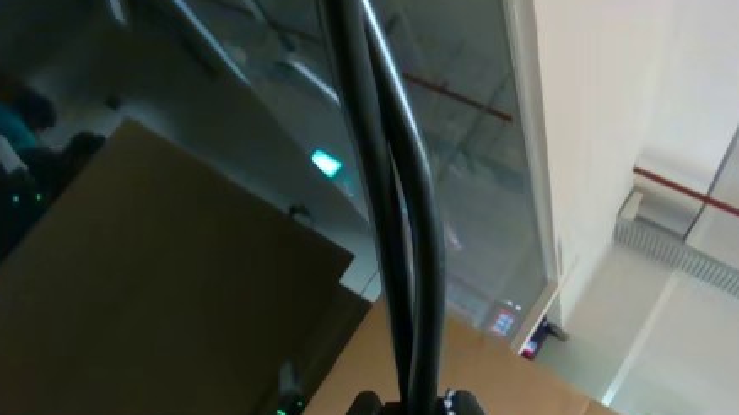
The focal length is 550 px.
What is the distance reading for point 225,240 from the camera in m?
1.16

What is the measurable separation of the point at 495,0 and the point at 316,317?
2.286 ft

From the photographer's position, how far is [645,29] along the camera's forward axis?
1.77 m

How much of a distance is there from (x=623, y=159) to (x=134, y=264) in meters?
2.18

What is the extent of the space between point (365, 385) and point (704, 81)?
210.0 cm

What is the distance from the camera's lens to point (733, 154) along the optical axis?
8.485 ft

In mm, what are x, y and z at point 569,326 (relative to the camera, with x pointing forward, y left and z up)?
(3487, -1319, -785)

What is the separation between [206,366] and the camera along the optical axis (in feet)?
3.57

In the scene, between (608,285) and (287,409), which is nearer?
(287,409)

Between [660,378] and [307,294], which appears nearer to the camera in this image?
[307,294]

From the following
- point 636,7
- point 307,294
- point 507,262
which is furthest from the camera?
point 507,262

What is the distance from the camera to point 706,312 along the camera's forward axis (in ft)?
10.72

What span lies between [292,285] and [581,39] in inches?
35.09

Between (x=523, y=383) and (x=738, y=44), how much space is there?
1.85m

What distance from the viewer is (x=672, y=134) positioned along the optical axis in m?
2.62

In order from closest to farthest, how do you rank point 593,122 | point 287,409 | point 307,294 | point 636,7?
point 287,409
point 307,294
point 636,7
point 593,122

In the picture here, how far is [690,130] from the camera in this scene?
2.52 meters

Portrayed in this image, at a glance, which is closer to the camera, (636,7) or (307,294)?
(307,294)

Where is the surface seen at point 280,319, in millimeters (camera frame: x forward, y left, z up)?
(1087, 171, -221)

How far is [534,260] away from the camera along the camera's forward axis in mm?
2555

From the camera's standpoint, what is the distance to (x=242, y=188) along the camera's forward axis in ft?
3.94

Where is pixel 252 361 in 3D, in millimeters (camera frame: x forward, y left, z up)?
(1073, 225, -300)

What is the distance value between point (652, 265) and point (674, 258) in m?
0.16
